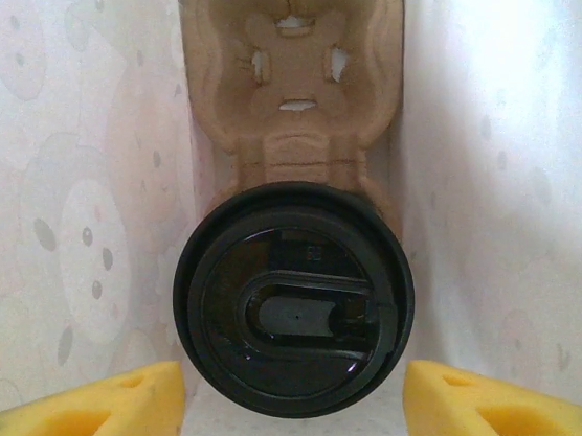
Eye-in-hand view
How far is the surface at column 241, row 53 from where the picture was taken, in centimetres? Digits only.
23.3

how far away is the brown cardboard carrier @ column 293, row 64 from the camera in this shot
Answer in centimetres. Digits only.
24.1

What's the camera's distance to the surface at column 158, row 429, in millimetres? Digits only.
78

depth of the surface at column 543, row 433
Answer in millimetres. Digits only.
66

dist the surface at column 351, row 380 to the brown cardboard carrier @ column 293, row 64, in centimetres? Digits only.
17.6

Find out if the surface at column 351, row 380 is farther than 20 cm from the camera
Nope

